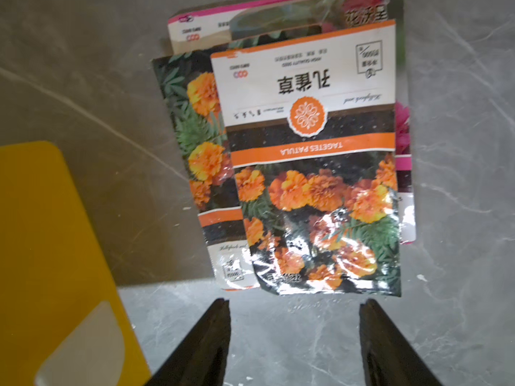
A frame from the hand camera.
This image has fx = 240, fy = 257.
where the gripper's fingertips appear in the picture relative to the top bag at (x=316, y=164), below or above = Below.
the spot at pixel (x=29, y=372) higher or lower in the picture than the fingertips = Lower.
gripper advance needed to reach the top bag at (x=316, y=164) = 94 millimetres.
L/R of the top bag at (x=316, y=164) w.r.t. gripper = Right.
